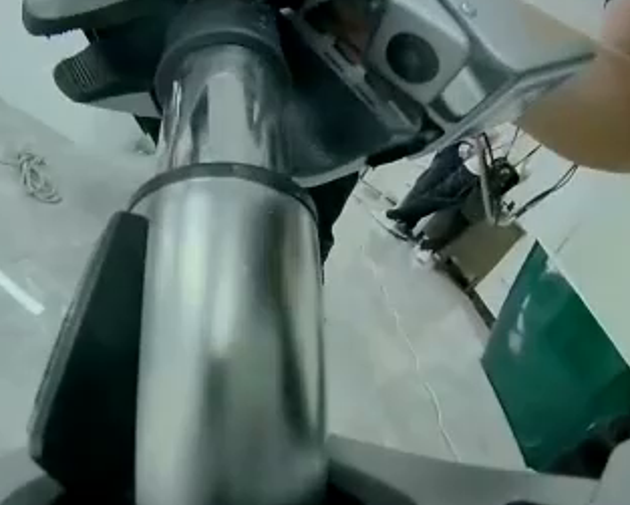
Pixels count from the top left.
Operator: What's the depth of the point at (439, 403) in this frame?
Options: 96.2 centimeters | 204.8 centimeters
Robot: 96.2 centimeters
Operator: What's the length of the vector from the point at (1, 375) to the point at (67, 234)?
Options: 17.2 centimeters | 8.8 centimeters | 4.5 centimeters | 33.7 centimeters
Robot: 33.7 centimeters
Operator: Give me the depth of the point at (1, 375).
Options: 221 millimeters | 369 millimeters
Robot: 221 millimeters
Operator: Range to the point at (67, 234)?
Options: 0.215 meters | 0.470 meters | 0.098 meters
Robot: 0.470 meters
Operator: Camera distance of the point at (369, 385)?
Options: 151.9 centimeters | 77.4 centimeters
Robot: 77.4 centimeters
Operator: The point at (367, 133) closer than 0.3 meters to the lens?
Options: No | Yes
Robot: Yes
